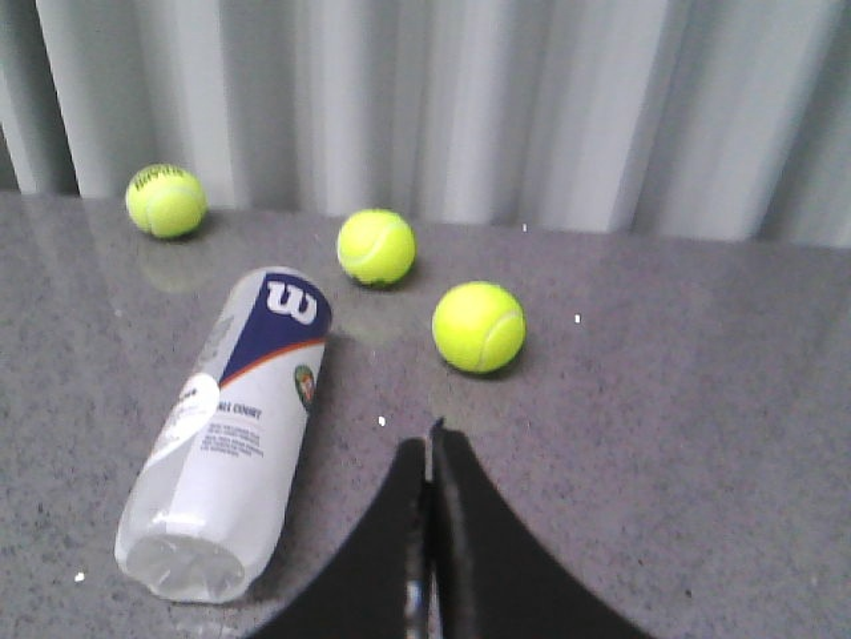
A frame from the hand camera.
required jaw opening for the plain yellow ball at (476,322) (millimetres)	66
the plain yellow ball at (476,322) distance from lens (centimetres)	45.3
